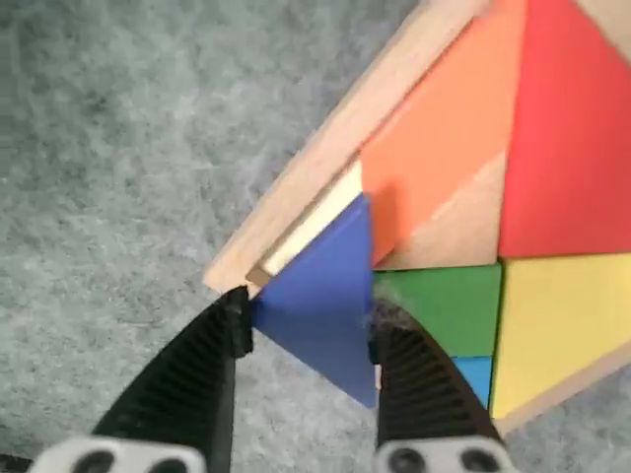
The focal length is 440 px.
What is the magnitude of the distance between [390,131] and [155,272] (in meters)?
0.089

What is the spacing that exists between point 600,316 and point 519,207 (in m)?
0.047

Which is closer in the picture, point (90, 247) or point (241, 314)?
point (241, 314)

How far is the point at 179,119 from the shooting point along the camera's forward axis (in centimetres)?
11.8

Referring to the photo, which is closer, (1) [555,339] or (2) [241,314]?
(2) [241,314]

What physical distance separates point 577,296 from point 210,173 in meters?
0.110

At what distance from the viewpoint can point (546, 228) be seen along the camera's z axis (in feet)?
0.381

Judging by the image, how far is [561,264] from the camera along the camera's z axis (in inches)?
4.81

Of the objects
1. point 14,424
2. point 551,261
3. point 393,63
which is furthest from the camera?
point 14,424

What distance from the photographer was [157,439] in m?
0.078

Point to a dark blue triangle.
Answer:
[320,297]

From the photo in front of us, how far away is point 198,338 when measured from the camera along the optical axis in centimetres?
10.4

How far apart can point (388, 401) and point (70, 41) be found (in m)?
0.113

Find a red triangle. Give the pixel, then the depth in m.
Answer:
(567,148), 0.105 m

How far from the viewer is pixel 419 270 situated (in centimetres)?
12.6

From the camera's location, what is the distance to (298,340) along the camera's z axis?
12.8 cm

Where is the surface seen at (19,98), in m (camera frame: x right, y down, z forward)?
(-0.081, -0.037, 0.118)

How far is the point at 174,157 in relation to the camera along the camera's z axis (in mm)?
124

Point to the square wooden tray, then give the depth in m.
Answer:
(335, 133), 0.109 m

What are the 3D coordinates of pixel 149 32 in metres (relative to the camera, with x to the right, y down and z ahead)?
(-0.043, -0.050, 0.108)
